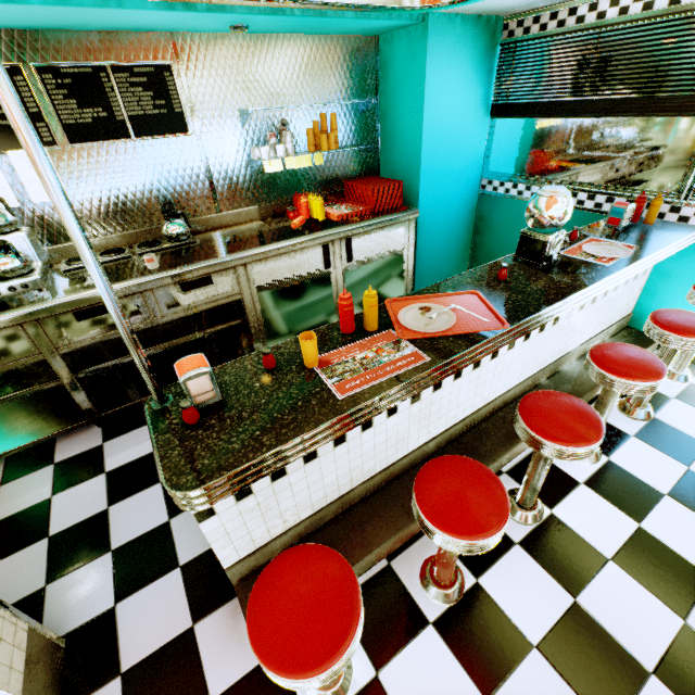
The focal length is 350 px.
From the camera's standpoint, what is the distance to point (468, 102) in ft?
11.9

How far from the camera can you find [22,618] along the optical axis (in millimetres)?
1530

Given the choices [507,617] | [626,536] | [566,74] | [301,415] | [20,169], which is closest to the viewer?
[301,415]

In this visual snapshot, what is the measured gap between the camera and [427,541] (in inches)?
80.1

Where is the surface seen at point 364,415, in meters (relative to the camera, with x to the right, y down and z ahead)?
(0.07, 0.27, 1.40)

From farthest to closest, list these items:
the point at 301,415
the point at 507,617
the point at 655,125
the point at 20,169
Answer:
1. the point at 655,125
2. the point at 20,169
3. the point at 507,617
4. the point at 301,415

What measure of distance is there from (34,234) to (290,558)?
10.7 feet

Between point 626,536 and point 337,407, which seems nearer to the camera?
point 337,407

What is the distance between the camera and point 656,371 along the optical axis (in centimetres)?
189

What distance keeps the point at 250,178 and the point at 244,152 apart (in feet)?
0.75

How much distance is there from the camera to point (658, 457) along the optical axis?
7.84ft

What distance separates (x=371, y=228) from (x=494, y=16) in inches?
90.8

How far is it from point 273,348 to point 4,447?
255 centimetres

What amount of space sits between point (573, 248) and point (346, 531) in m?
2.49

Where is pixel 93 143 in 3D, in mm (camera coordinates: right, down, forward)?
(-1994, -1601, 2732)

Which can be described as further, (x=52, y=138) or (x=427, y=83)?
(x=427, y=83)

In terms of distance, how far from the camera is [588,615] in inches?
67.2

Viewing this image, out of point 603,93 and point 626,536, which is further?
point 603,93

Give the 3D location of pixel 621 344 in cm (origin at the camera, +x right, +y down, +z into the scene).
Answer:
(165, -2, 210)

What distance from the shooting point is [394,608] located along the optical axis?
5.83 ft

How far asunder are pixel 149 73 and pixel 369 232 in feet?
7.17

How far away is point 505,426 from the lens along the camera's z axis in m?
2.50

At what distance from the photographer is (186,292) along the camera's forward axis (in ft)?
9.21
